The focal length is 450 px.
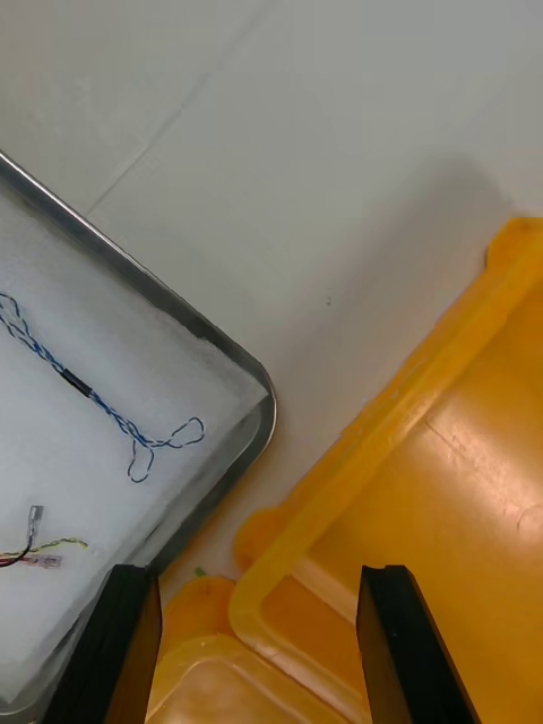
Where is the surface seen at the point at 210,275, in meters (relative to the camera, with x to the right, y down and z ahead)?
(-0.031, -0.052, 0.269)

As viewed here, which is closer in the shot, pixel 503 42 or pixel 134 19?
pixel 134 19

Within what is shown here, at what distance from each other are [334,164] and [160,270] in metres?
0.124

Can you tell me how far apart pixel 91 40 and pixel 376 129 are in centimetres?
17.3

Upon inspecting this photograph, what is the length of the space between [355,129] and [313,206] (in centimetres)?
5.4

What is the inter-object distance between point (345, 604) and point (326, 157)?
28.9 cm

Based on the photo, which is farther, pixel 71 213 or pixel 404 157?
pixel 404 157

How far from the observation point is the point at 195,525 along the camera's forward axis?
0.816 ft

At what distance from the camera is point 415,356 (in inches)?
11.21

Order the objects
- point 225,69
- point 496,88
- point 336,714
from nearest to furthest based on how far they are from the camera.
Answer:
point 336,714 < point 225,69 < point 496,88

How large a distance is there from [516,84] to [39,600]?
0.439 meters

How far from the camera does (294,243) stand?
27.3 cm

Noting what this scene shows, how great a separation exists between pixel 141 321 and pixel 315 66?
0.185m

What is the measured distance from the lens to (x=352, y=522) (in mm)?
292

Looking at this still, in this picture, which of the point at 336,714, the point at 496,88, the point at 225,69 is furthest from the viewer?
the point at 496,88

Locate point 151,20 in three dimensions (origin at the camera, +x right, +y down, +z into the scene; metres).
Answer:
(-0.063, -0.194, 0.251)

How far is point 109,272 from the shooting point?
257mm

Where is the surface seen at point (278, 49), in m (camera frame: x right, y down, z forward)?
(0.010, -0.185, 0.261)

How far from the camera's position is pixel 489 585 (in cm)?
30.9

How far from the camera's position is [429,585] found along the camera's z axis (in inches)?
11.94

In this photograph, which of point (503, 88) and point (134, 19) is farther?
point (503, 88)

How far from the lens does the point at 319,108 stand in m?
0.268

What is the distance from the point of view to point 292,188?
270 millimetres
